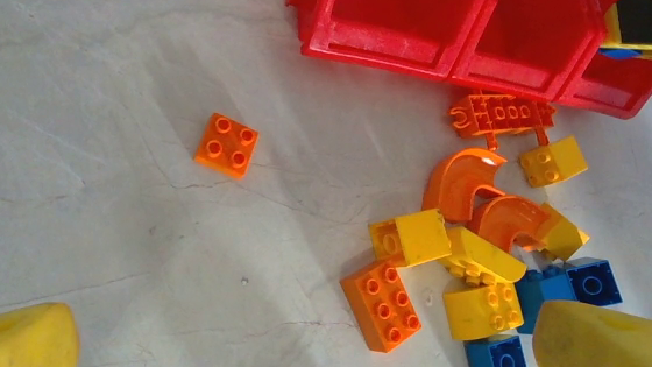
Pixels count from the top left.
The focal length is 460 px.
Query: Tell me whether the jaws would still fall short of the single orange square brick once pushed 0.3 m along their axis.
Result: no
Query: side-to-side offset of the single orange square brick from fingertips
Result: To line the gripper up with the single orange square brick, it needs to move 0.045 m left.
